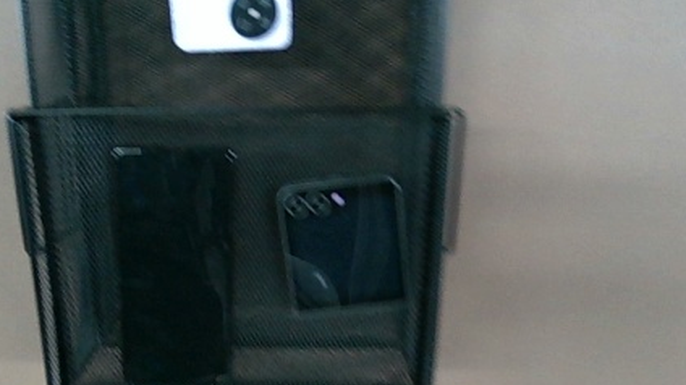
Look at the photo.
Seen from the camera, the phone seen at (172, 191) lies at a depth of 37.6 cm.
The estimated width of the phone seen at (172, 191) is 7.0 cm.
